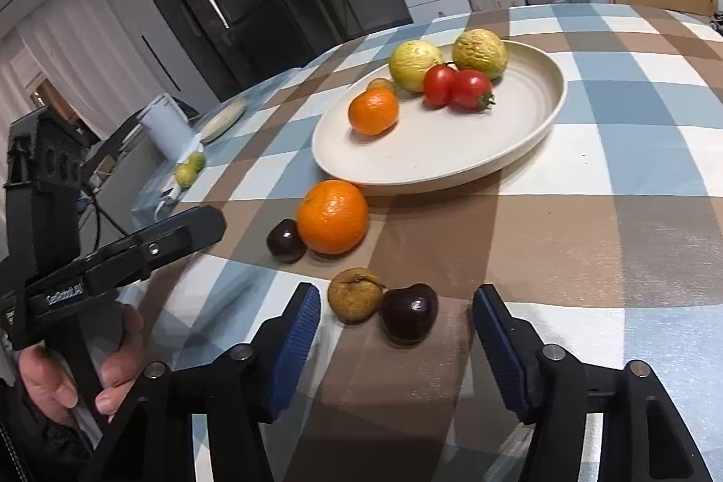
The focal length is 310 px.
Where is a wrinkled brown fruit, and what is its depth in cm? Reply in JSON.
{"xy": [355, 295], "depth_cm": 13.5}
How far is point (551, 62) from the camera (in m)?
0.193
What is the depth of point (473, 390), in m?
0.108
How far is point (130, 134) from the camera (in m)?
0.926
